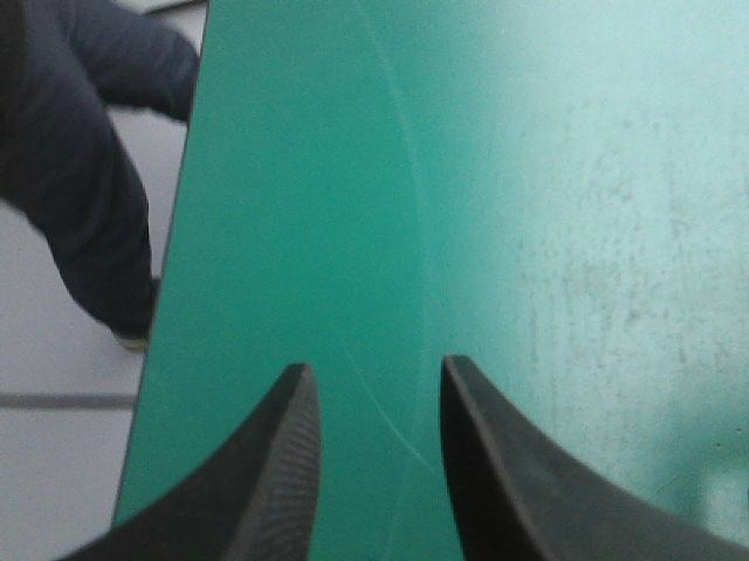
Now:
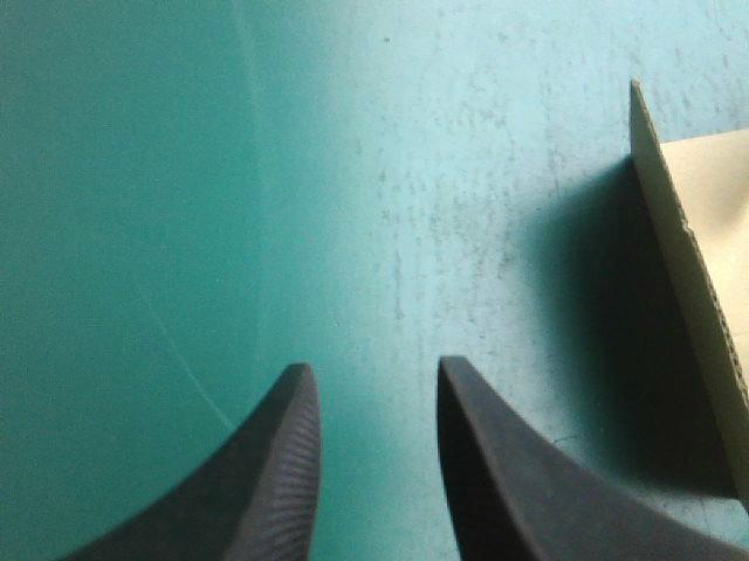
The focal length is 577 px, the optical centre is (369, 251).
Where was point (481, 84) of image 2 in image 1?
[608, 165]
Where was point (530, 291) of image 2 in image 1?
[654, 343]
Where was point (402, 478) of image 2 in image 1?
hidden
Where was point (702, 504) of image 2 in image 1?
out of view
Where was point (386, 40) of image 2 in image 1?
[523, 135]
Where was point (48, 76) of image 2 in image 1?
[274, 176]
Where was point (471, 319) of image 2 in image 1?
[599, 365]
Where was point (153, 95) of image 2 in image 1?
[345, 186]
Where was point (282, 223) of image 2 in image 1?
[439, 283]
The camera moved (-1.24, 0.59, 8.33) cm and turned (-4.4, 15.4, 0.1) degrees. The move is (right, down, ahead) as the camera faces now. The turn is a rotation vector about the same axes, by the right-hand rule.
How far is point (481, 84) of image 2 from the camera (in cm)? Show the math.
Same point in image 1: (608, 165)
Lens distortion: small
With the camera's turn undone = (608, 165) rotated by (4.4, -15.4, -0.1) degrees = (443, 126)
Shift in y = 126 - 84 = 42 px
Pixels from centre = 126 - 251 = -125 px
Depth = (focal length · move down - pixels from centre · move ahead) / shift = (577 · 0.59 - (-125) · 8.33) / 42 = (340.43 - (-1041.25)) / 42 = 1381.68 / 42 = 32.9 cm
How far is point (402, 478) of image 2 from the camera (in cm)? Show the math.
Same point in image 1: hidden, so can't triangulate
Depth ≈ 27.3 cm
